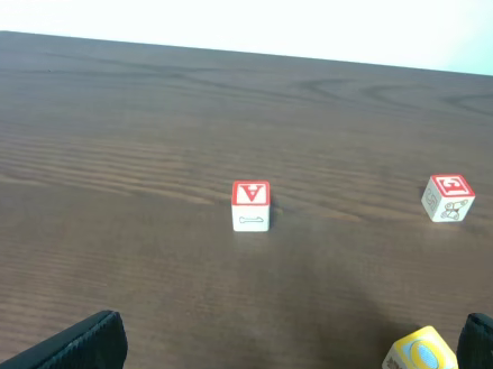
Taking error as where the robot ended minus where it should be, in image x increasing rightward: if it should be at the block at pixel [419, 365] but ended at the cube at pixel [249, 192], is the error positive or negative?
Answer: Negative
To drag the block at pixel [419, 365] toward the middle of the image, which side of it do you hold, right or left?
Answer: Left
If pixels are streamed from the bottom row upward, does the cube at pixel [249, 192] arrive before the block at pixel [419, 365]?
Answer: No
